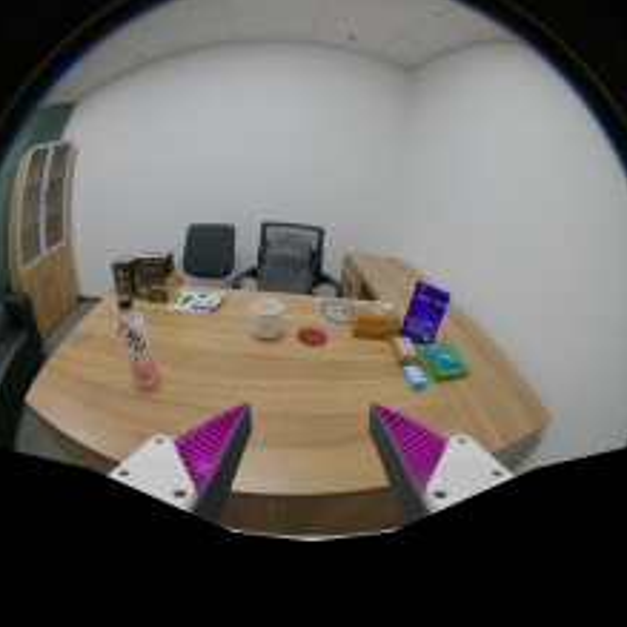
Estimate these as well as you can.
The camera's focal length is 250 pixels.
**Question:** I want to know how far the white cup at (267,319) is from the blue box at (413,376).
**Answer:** roughly 407 millimeters

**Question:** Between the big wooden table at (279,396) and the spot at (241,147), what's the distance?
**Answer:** Best guess: 1805 millimeters.

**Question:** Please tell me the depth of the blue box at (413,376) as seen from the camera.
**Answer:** The depth is 596 millimeters.

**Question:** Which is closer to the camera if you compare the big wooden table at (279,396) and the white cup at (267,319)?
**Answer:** Pretty sure it's the big wooden table.

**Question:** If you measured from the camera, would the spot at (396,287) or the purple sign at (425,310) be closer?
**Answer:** The purple sign at (425,310) is in front.

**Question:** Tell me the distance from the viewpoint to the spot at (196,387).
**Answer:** About 489 millimeters from the camera.

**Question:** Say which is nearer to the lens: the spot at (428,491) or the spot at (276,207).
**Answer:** Closer: the spot at (428,491)

